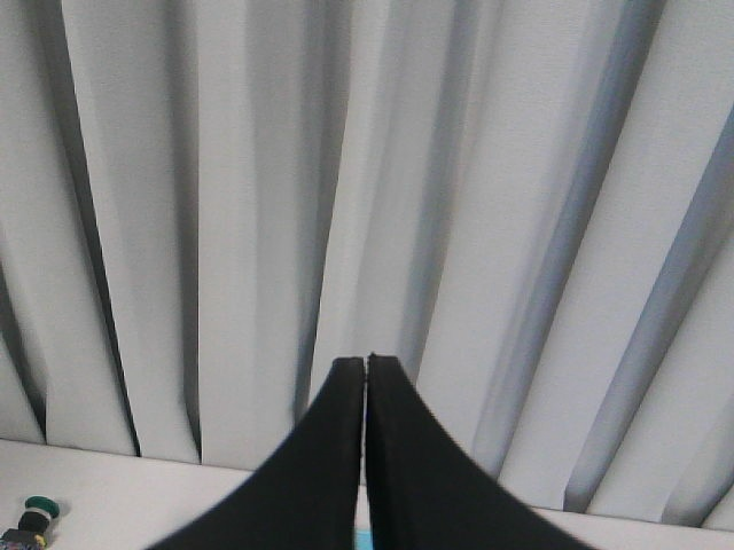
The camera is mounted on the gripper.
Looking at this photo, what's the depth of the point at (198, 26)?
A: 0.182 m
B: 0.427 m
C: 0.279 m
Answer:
B
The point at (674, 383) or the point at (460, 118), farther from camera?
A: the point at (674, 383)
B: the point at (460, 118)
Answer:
A
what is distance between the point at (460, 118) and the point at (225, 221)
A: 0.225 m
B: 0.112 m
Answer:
A
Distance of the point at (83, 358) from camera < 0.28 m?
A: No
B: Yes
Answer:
A
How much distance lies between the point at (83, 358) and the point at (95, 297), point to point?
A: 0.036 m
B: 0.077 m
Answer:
B
